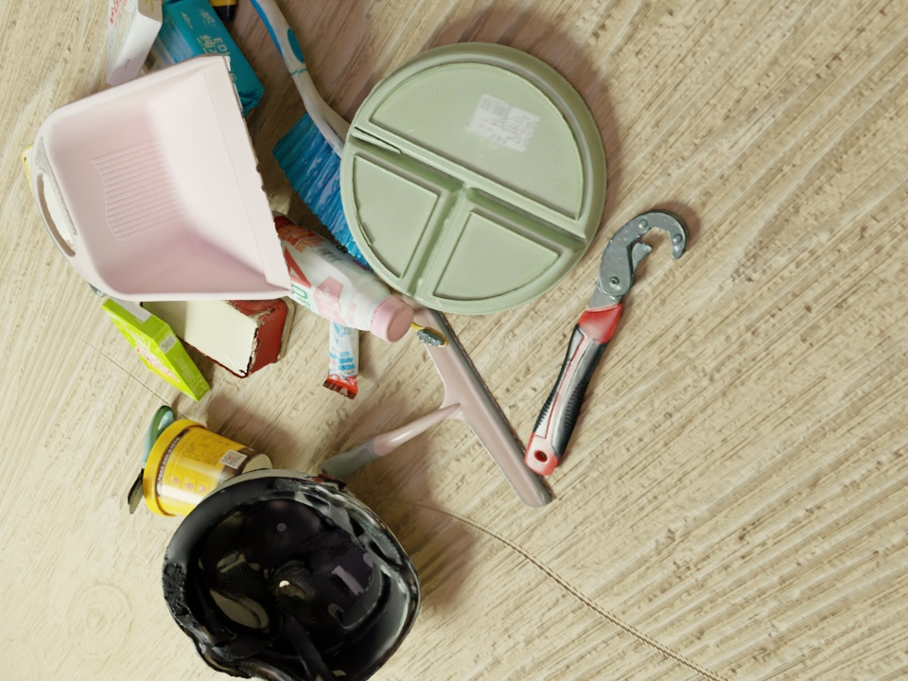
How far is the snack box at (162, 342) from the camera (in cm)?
100.3
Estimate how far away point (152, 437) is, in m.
1.034
